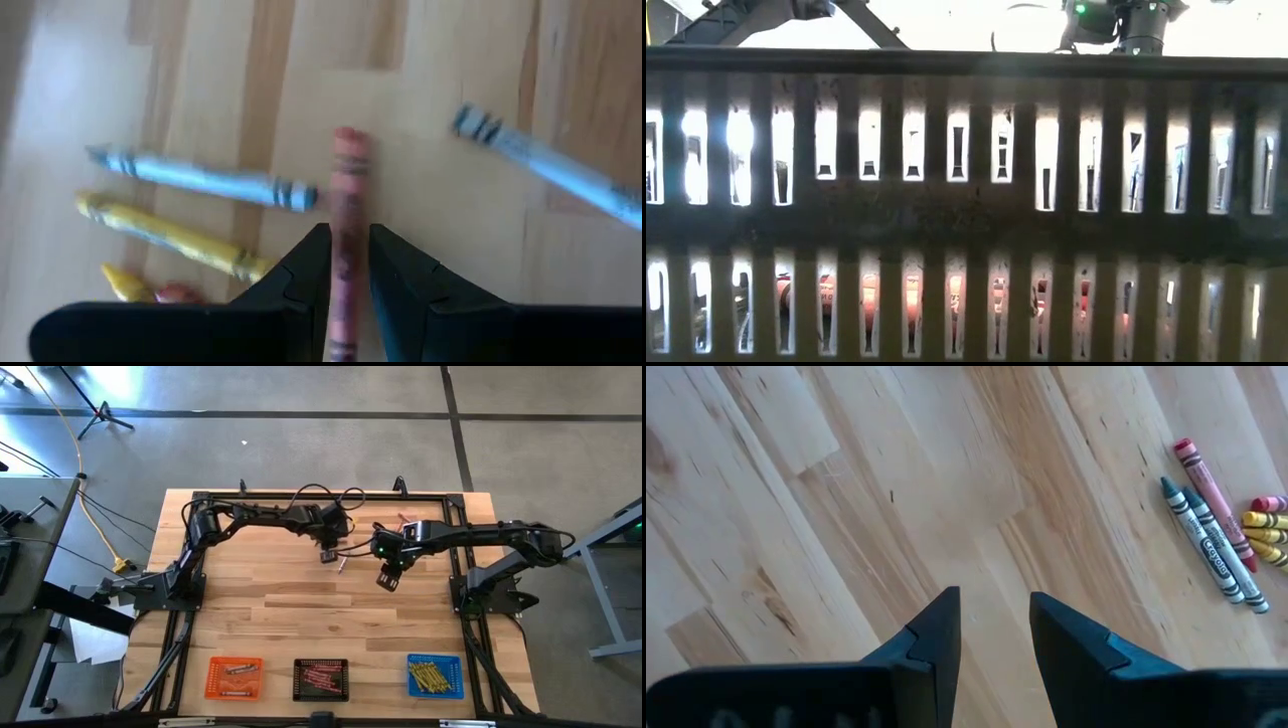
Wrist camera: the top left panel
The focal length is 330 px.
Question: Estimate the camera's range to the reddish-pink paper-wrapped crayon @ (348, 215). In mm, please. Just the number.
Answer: 115

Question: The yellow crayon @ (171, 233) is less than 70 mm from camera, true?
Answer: no

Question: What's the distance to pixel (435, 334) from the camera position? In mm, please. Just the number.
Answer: 57

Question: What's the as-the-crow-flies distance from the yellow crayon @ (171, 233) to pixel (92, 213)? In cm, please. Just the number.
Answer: 3.7

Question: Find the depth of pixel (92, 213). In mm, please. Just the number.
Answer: 126

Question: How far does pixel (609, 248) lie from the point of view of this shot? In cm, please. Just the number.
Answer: 10.5

